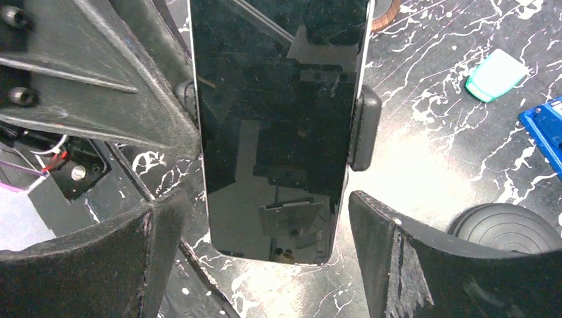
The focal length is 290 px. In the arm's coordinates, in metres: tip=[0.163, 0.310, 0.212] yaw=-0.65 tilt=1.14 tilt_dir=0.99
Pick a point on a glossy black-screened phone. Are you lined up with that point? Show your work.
Glossy black-screened phone: at (279, 126)
Spot straight below the gripper: (266, 195)
Gap right in the picture ~ 0.012 m
Gap up in the picture ~ 0.023 m
Picture right, in the arm's axes = (cos(yaw), sin(yaw)) = (cos(-0.65), sin(-0.65)) = (0.796, -0.605)
Picture up, in the arm's axes = (-sin(yaw), cos(yaw)) = (0.605, 0.796)
Move = gap right * picture right + gap up * picture up = 0.012 * (0.796, -0.605) + 0.023 * (0.605, 0.796) = (0.023, 0.011) m
Goal = tip + move = (0.163, 0.310) + (0.023, 0.011) = (0.186, 0.321) m
Distance to move = sqrt(0.023**2 + 0.011**2) = 0.025 m
Lined up (within 0.02 m)? 0.025 >= 0.02, so no
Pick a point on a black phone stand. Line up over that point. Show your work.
Black phone stand: at (364, 132)
Spot straight below the gripper: (266, 195)
Gap right in the picture ~ 0.048 m
Gap up in the picture ~ 0.020 m
Picture right, in the arm's axes = (cos(yaw), sin(yaw)) = (cos(-0.65), sin(-0.65)) = (0.796, -0.605)
Picture up, in the arm's axes = (-sin(yaw), cos(yaw)) = (0.605, 0.796)
Move = gap right * picture right + gap up * picture up = 0.048 * (0.796, -0.605) + 0.020 * (0.605, 0.796) = (0.050, -0.013) m
Goal = tip + move = (0.163, 0.310) + (0.050, -0.013) = (0.213, 0.297) m
Distance to move = sqrt(0.050**2 + (-0.013)**2) = 0.052 m
Already lined up (within 0.02 m)? 0.052 >= 0.02, so no
